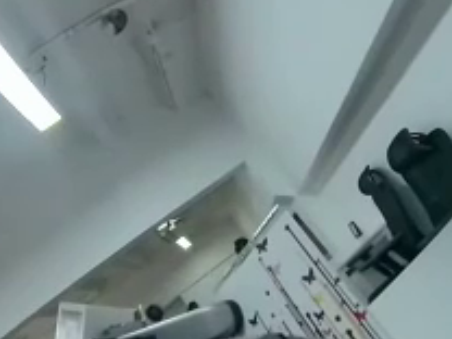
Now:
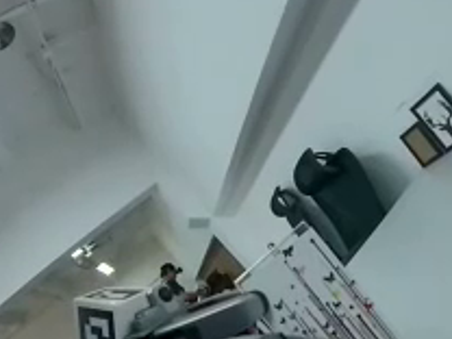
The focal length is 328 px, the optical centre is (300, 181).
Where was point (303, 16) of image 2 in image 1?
[405, 8]
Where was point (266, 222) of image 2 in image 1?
[351, 200]
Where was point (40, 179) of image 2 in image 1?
[138, 154]
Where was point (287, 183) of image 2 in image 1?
[378, 162]
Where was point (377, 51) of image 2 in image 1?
out of view
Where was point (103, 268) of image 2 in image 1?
[182, 242]
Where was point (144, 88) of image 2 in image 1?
[242, 72]
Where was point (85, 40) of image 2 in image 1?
[186, 27]
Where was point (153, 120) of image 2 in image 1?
[248, 102]
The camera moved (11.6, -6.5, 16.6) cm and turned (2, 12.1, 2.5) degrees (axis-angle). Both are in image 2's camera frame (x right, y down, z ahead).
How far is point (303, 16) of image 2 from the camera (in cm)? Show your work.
In image 1: (405, 8)
Lens distortion: too large to triangulate
Depth: about 107.6 cm
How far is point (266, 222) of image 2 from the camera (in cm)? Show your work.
In image 1: (351, 200)
Lens distortion: small
With the camera's turn undone = (351, 200) rotated by (-2, -12.1, -2.5) degrees = (282, 211)
Disparity in x = 282 - 266 = 16 px
Pixels from centre = 282 - 300 = -18 px
Depth = (focal length * move right - pixels from centre * move ahead) / disparity = (328 * 11.6 - (-18) * 16.6) / 16 = (3804.8 - (-298.8)) / 16 = 4103.6 / 16 = 256.5 cm
